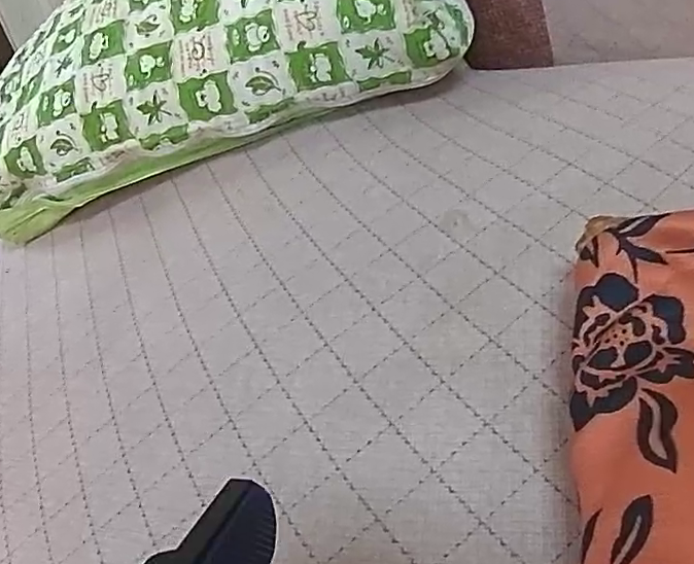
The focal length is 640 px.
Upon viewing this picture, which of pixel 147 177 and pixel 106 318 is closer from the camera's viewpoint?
pixel 106 318

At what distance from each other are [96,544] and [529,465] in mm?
232

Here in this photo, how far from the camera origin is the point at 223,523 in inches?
4.01

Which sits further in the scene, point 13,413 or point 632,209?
point 13,413

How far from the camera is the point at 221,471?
0.312 metres

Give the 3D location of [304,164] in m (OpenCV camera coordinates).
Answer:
(-0.037, -0.096, 0.513)

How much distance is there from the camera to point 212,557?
0.307 feet

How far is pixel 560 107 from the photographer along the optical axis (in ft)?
1.525

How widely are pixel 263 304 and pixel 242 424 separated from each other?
0.091 m

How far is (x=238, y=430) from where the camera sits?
32.9 centimetres

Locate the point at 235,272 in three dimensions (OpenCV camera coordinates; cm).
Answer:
(-7.8, -0.7, 43.5)

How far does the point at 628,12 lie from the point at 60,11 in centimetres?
56.6

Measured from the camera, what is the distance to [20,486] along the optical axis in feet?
1.167

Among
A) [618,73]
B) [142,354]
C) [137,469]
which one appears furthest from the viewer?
[618,73]

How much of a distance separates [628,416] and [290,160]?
384 millimetres

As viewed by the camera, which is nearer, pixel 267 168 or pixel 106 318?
pixel 106 318

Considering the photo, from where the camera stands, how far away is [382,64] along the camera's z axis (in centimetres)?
49.0

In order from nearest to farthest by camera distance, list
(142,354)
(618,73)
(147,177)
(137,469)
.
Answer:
(137,469), (142,354), (618,73), (147,177)

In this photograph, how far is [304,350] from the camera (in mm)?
355

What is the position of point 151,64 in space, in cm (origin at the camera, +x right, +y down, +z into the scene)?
(-17.3, -18.0, 49.6)

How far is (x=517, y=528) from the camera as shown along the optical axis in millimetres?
238

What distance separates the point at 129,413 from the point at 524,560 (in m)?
0.251

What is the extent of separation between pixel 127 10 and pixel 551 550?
534mm
